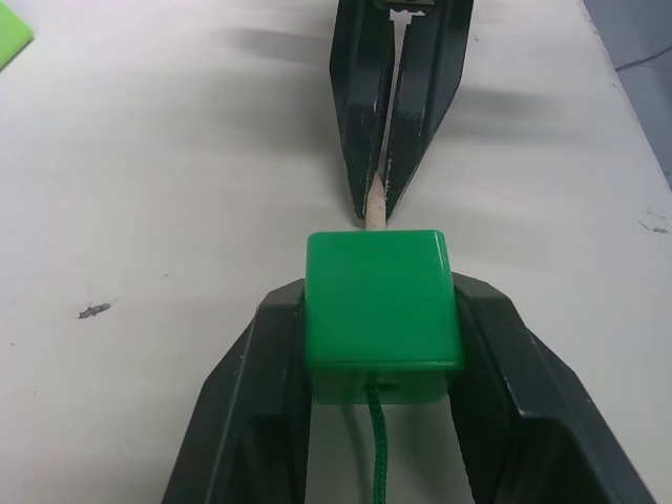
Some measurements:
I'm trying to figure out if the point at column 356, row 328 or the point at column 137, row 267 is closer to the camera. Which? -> The point at column 356, row 328
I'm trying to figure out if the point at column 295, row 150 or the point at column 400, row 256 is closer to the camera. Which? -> The point at column 400, row 256
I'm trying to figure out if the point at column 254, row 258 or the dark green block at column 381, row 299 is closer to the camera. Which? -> The dark green block at column 381, row 299
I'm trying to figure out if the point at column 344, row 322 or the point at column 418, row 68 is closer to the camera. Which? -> The point at column 344, row 322
